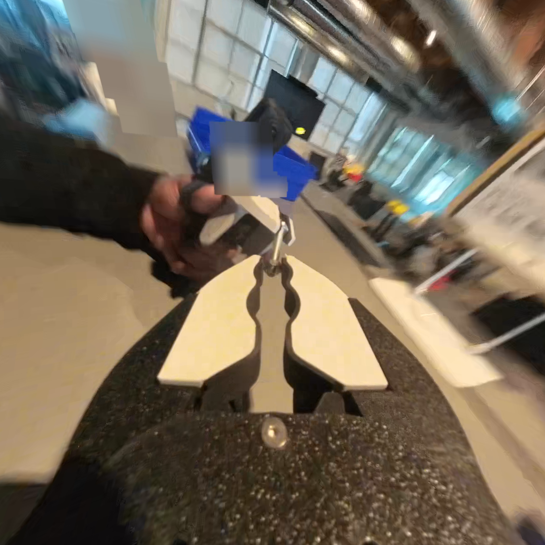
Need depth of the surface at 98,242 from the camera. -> The camera is 0.8 ft from the surface at 98,242.
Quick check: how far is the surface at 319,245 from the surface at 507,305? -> Roughly 8.4 ft.
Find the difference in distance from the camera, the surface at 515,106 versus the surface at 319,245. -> The surface at 515,106 sits 8.4 ft further back.
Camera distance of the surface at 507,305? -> Roughly 6.7 ft.
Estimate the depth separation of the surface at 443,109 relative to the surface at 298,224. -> The surface at 443,109 sits 14.2 ft further back.
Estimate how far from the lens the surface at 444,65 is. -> I'd estimate 13.2 ft.
